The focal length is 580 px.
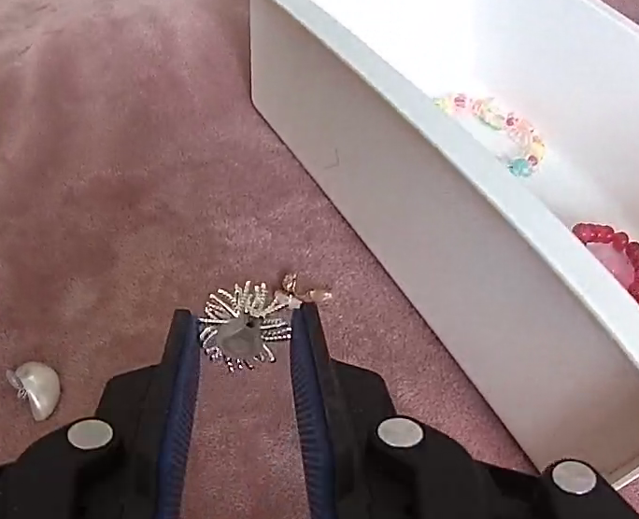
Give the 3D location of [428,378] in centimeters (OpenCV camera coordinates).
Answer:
(4.6, 5.0, 23.5)

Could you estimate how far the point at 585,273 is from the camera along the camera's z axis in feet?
0.487

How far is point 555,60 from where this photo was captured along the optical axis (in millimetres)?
308

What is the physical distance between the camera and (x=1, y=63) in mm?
301

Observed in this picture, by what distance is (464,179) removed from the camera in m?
0.180

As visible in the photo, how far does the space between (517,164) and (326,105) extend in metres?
0.136

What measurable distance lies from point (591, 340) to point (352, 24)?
26.1cm

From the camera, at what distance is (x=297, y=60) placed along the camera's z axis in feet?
0.848

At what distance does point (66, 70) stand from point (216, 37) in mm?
99

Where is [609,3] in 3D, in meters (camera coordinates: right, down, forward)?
(0.315, -0.253, 0.505)

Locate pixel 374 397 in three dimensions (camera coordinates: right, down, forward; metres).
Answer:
(0.010, 0.024, 0.096)

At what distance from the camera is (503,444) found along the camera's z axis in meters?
0.216

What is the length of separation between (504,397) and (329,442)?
15.0cm

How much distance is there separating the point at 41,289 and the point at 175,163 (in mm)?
98

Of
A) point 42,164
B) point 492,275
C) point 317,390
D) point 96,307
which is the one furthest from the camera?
point 42,164

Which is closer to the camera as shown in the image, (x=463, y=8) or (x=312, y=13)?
(x=312, y=13)

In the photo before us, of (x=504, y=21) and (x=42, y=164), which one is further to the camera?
(x=504, y=21)

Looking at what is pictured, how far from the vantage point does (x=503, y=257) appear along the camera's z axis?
178 millimetres

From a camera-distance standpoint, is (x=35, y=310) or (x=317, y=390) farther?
(x=35, y=310)

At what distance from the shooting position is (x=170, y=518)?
0.073 m

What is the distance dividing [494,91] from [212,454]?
287 millimetres

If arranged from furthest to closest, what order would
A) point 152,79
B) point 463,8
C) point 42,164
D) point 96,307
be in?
point 463,8 > point 152,79 > point 42,164 > point 96,307

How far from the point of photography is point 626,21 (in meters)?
0.261
